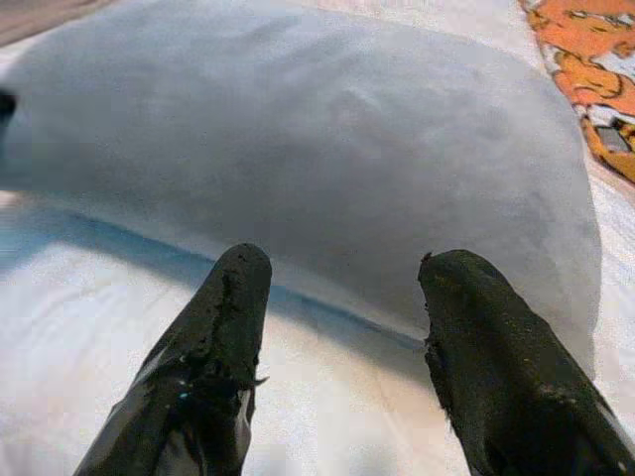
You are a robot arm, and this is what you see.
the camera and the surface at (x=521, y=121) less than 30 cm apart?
Yes.
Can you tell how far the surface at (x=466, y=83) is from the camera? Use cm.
19.8
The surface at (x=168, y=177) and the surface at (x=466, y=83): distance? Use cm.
15.5
